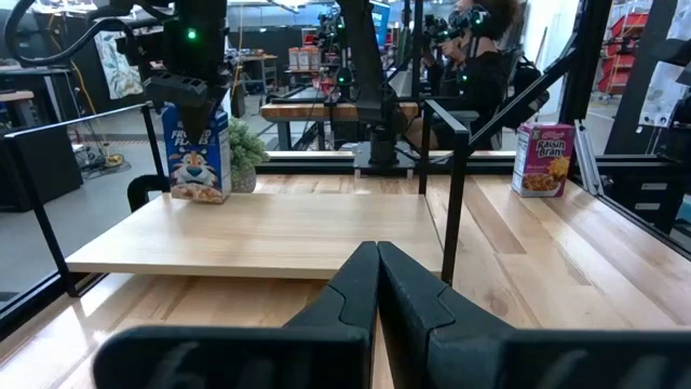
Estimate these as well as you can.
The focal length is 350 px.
The range from the camera to the plank at <258, 233> is 41.4 centimetres.
In this image, the depth of the surface at <120, 163> is roughly 360.3 centimetres.
The distance from the camera to the surface at <549, 191> comes out to 59.9 centimetres.
Comparing the surface at <195, 156> and the surface at <427, 283>, the more distant object is the surface at <195, 156>.
The surface at <319, 77> appears at a camera distance of 201.3 centimetres.
Comparing the surface at <621, 242> with the surface at <56, 255>, the nearer to the camera is the surface at <56, 255>.
